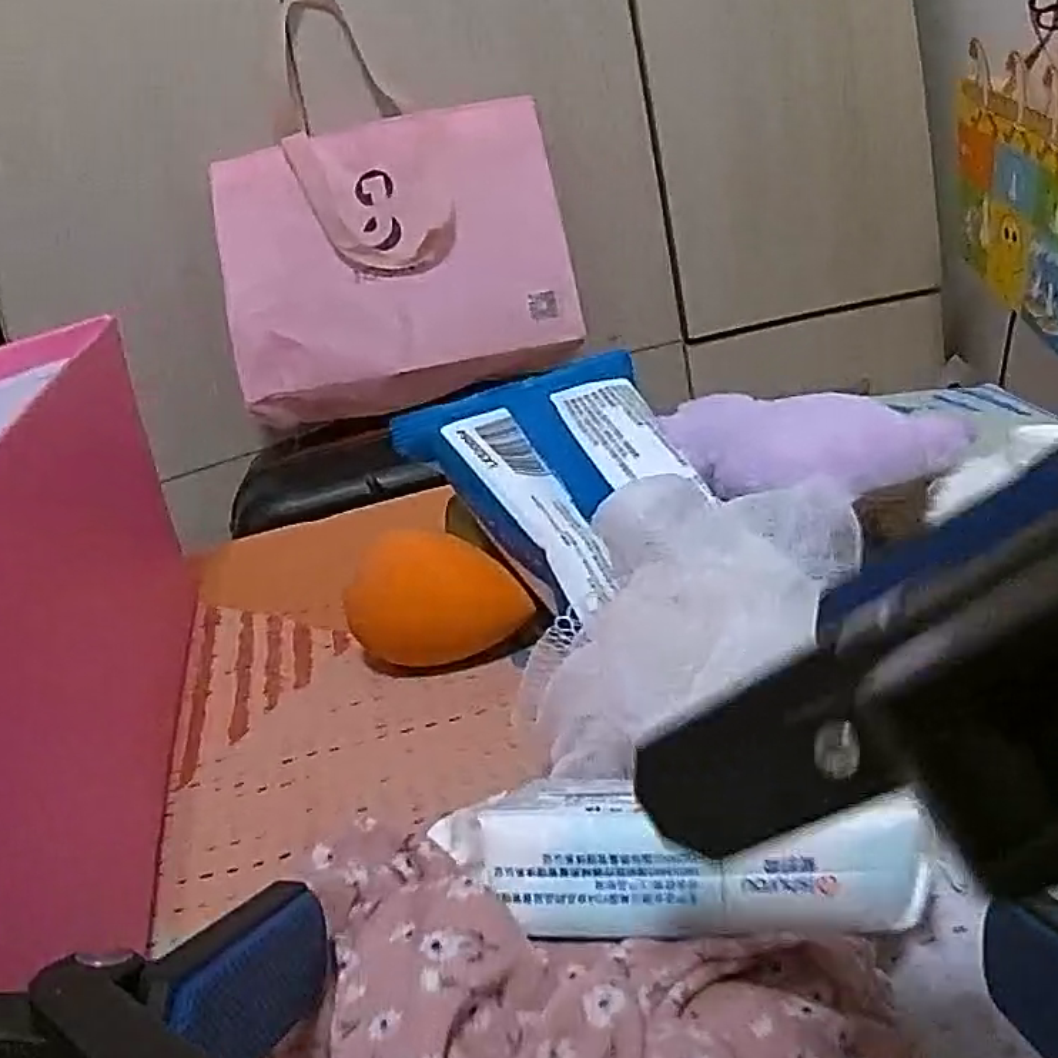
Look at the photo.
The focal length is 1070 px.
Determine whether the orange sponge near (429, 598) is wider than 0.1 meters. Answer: No
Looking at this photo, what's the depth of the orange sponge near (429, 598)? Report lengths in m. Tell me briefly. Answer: From the lens, the orange sponge near (429, 598) is about 0.292 meters away.
